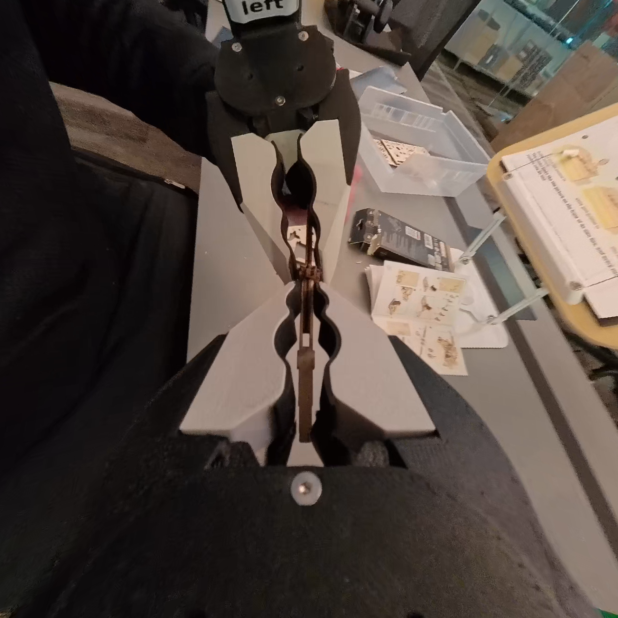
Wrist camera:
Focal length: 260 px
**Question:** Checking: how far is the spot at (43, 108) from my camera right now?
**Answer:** It's roughly 7.2 in from the lens.

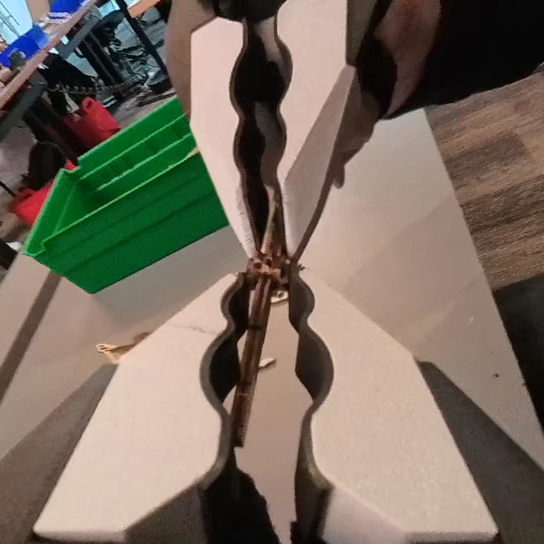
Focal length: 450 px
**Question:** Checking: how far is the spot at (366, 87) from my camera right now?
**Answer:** It's roughly 6.7 in from the lens.

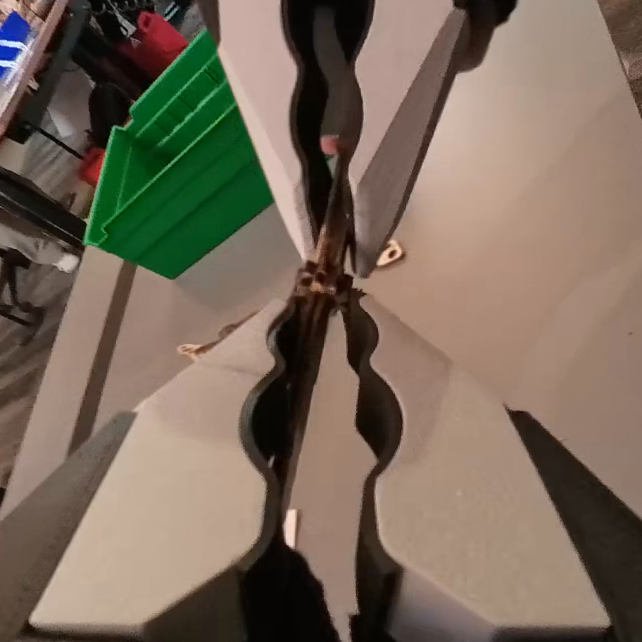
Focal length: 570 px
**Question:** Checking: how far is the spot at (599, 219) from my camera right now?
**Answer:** It's roughly 12.7 in from the lens.

